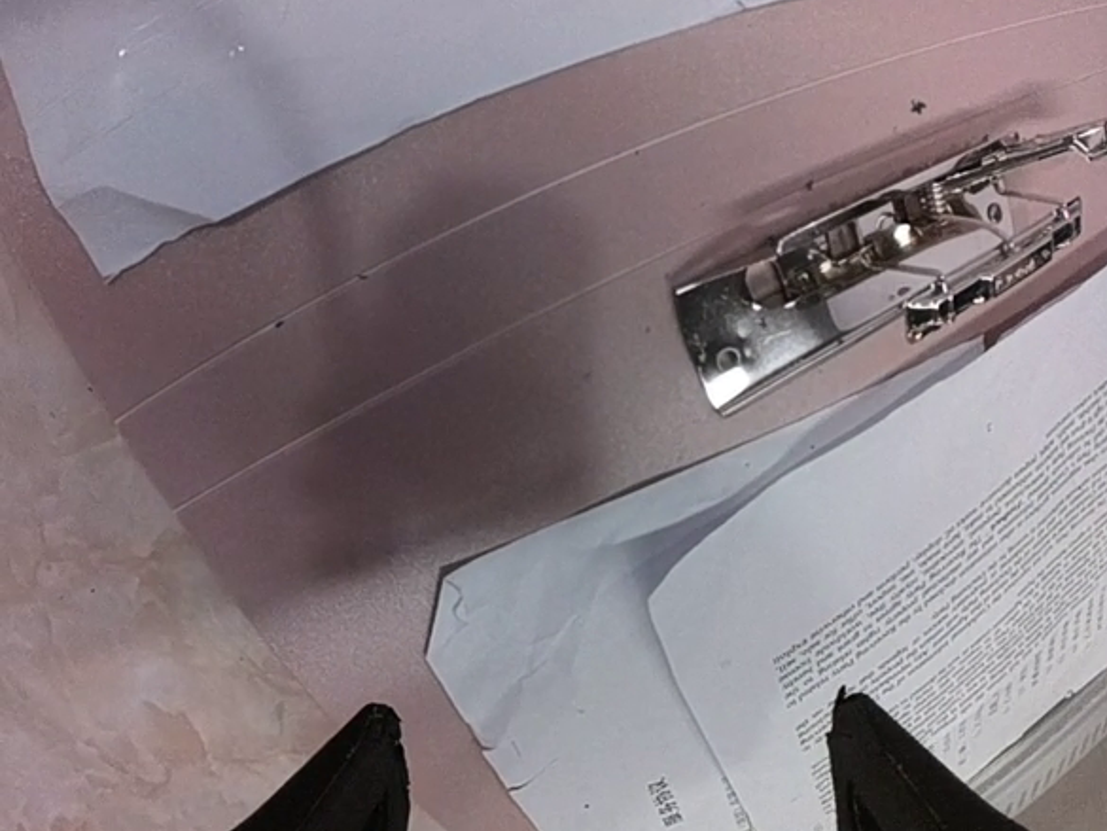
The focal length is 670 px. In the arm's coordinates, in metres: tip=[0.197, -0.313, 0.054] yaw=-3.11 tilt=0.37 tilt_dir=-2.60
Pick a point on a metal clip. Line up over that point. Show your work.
Metal clip: at (928, 247)
Where the gripper would land: (540, 590)
Error right in the image ≈ 0.092 m
Error up in the image ≈ 0.069 m
Image right, in the arm's axes = (cos(yaw), sin(yaw)) = (cos(-3.11), sin(-3.11)) = (-1.000, -0.032)
Image up, in the arm's axes = (-sin(yaw), cos(yaw)) = (0.032, -1.000)
Move = error right · image right + error up · image up = 0.092 · (-1.000, -0.032) + 0.069 · (0.032, -1.000) = (-0.090, -0.072) m
New position = tip + move = (0.197, -0.313) + (-0.090, -0.072) = (0.107, -0.385) m
Distance to move = √((-0.090)² + (-0.072)²) = 0.115 m
Lined up before moving (within 0.02 m)? 0.115 ≥ 0.02, so no
